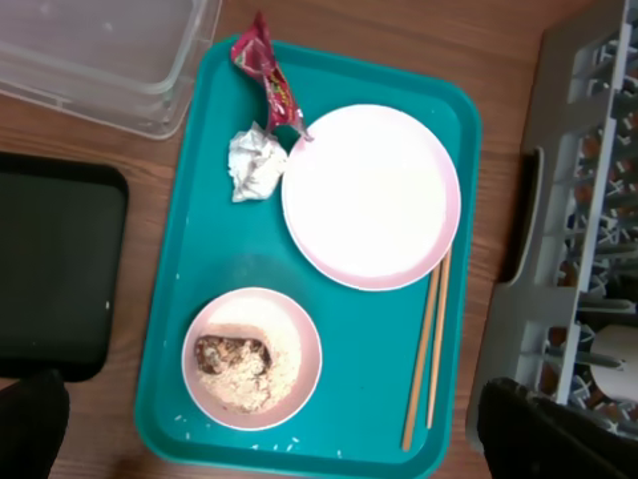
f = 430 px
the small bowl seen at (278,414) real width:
12.3 cm
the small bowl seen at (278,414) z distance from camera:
38.2 cm
